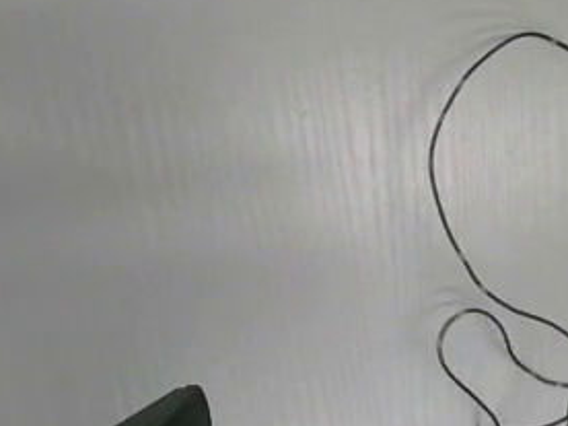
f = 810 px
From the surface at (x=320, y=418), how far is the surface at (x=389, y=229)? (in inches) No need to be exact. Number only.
3
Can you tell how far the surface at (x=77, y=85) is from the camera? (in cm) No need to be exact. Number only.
28
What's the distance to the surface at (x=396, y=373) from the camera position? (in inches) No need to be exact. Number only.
12
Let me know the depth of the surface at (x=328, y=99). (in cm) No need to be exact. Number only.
29
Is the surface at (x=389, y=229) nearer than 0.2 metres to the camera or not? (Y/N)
N.
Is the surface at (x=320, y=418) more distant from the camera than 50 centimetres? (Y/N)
N.
